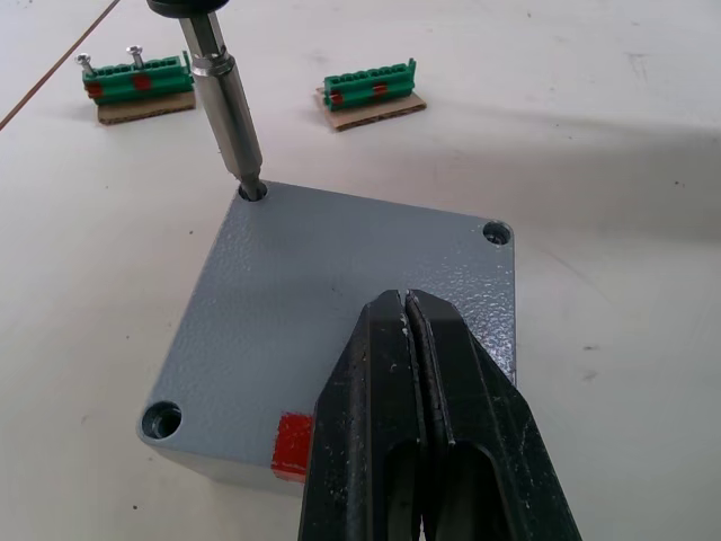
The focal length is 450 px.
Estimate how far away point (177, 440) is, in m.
0.09
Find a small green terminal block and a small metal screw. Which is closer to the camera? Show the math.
Small green terminal block: pixel (376, 85), depth ~ 21.9 cm
Small metal screw: pixel (133, 50), depth ~ 19.5 cm
Compare the depths: 19.5 < 21.9
Closer to the camera: small metal screw
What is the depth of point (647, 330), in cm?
17.1
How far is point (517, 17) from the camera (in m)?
0.29
